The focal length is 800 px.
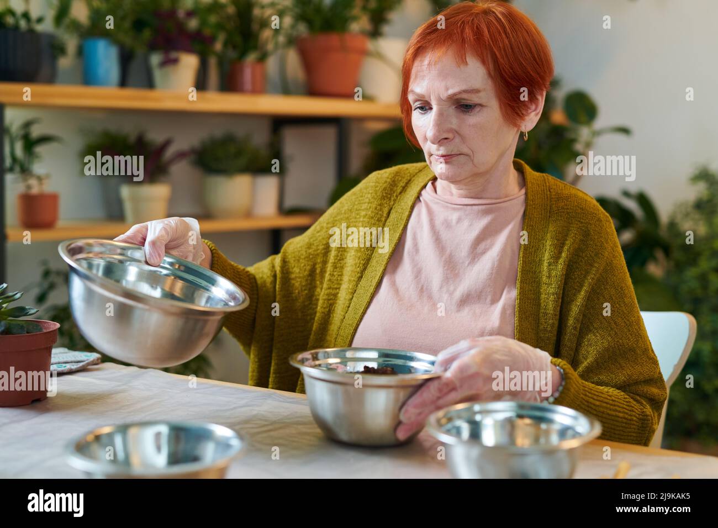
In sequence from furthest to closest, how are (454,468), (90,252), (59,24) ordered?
(59,24), (90,252), (454,468)

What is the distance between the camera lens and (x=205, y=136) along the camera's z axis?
2.95 metres

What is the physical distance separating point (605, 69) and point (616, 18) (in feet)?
0.70

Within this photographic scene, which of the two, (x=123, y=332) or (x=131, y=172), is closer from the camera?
(x=123, y=332)

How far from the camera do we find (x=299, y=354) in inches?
43.9

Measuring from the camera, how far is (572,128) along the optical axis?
328cm

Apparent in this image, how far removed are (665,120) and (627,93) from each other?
21cm

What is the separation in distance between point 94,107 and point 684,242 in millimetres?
2172

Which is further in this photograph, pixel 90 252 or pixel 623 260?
pixel 623 260

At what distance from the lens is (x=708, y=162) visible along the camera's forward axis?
3.10 m

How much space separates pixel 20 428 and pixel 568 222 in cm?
97

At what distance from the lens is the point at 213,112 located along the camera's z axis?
2809mm

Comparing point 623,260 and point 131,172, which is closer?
point 623,260

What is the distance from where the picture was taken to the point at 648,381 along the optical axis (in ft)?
4.33

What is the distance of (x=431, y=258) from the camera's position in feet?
5.08

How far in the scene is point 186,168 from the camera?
2916 mm

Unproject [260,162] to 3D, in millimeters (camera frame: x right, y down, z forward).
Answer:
(-356, -370, 2912)

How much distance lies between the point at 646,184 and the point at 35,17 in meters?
2.37

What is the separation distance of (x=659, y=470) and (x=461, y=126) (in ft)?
2.30

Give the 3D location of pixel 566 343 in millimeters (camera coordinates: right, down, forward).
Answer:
(361, 138, 1396)

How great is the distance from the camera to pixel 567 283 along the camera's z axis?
1.42 meters

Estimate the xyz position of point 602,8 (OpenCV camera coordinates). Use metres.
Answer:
(1.04, -1.09, 3.41)

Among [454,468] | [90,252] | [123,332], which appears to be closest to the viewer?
[454,468]
